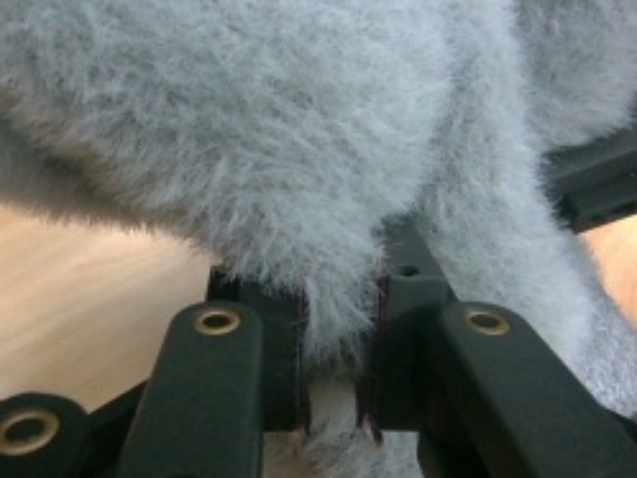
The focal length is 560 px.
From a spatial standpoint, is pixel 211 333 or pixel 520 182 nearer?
pixel 211 333

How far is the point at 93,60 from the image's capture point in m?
0.072

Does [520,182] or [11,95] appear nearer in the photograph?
[11,95]

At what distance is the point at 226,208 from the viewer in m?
0.081

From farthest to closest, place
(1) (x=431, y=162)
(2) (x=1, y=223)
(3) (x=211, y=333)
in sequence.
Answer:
(2) (x=1, y=223)
(1) (x=431, y=162)
(3) (x=211, y=333)

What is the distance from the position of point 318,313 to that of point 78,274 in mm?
196

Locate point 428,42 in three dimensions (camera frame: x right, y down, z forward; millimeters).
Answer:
(17, -32, 89)

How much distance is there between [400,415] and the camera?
0.285 feet

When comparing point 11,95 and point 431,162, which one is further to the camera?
point 431,162

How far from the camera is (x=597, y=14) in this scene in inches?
4.57

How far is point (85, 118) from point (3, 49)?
0.014 m

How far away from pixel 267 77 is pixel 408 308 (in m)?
0.039

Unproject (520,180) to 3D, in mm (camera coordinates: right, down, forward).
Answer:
(33, -10, 96)

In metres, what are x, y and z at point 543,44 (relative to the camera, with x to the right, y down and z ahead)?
(0.047, -0.041, 0.121)

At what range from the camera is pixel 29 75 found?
0.237 feet

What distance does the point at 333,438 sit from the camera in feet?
0.321

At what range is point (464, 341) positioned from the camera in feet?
0.230

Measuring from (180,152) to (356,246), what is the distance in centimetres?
3.1

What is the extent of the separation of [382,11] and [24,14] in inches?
2.04

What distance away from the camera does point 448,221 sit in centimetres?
9.9

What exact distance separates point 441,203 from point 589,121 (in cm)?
4.8

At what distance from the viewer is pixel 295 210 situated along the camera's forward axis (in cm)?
8.3

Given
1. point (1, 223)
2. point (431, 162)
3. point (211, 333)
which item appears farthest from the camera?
point (1, 223)
